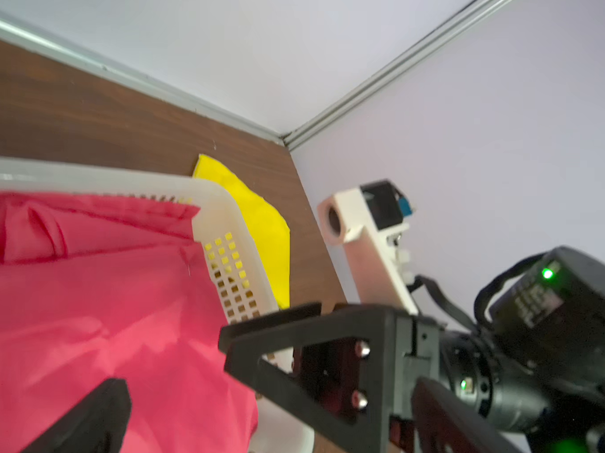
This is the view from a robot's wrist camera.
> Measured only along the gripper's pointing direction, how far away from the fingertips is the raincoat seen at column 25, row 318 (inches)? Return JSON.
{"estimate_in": 2.2}
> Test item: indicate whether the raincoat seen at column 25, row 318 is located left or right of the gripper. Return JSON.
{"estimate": "left"}
